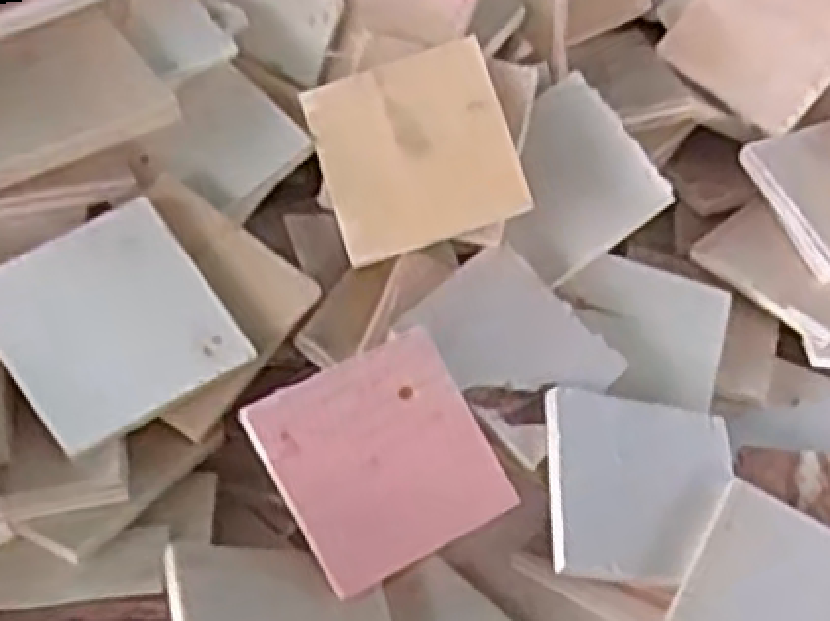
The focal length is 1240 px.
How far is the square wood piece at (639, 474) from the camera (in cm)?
57.8
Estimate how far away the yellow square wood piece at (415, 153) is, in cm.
62.0
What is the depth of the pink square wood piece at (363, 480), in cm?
55.2
